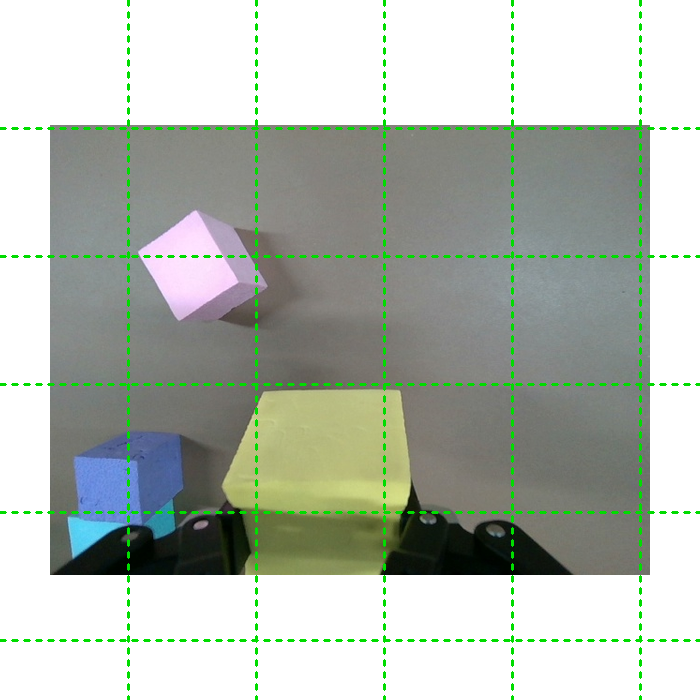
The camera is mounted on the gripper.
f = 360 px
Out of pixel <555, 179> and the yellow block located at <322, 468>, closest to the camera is the yellow block located at <322, 468>.
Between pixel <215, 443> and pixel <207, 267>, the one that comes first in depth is pixel <207, 267>.
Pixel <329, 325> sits 322 millimeters from the camera.
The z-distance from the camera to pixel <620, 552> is 309 millimeters.
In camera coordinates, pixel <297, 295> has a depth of 323 millimeters.
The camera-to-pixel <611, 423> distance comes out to 297 millimeters.
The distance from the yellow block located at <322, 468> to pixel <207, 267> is 204 millimeters.
